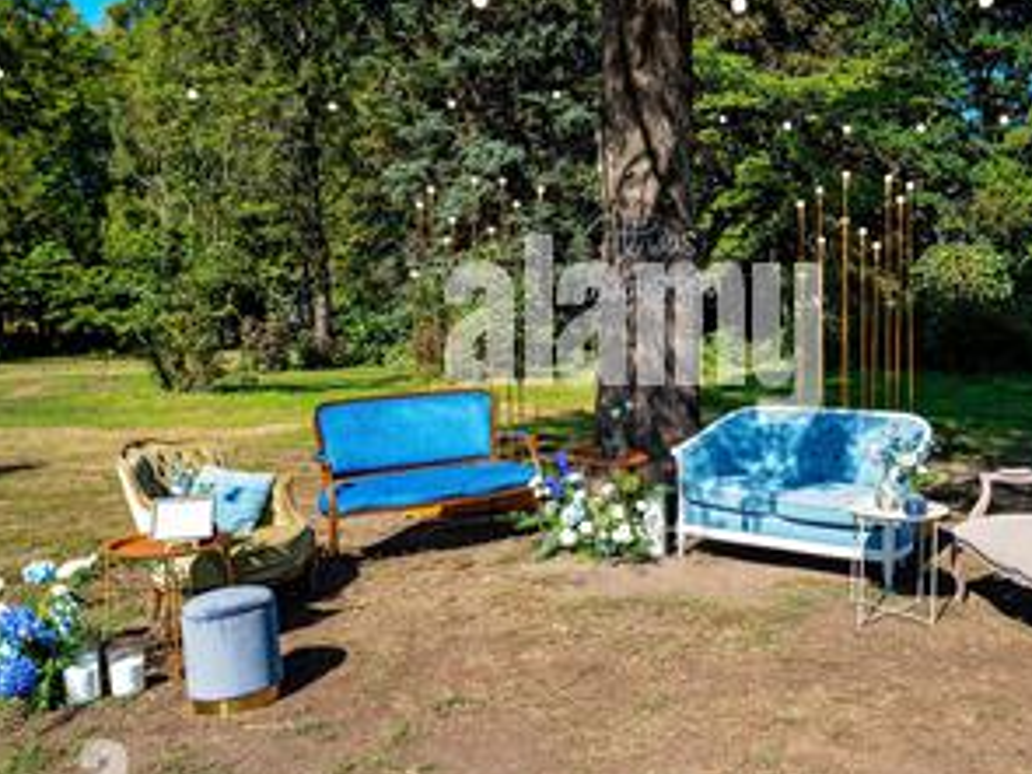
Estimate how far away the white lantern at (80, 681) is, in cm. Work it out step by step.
Edges: (82, 651), (82, 705)
True span ≈ 23.5 cm
Span in the image = 705 − 651 = 54 px
Focal length ≈ 1010 px
Distance from the camera = focal length × true span ÷ span in the image = 1010 × 23.5 ÷ 54 = 439.5 cm
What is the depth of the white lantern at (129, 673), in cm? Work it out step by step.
Edges: (127, 648), (127, 697)
True span ≈ 21.5 cm
Span in the image = 697 − 648 = 49 px
Distance from the camera = focal length × true span ÷ span in the image = 1010 × 21.5 ÷ 49 = 443.2 cm
